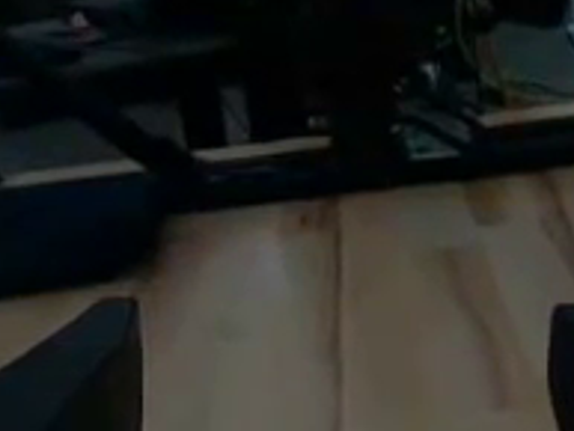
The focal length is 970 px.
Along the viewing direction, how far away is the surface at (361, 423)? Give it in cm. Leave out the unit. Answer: 46.1
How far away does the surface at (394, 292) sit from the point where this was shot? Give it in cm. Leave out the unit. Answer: 58.8
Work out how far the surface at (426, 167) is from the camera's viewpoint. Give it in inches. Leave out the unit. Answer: 30.3
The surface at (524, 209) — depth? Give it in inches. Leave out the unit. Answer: 26.8
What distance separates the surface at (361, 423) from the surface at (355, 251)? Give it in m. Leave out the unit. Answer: 0.211
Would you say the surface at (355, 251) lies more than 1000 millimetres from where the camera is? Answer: No
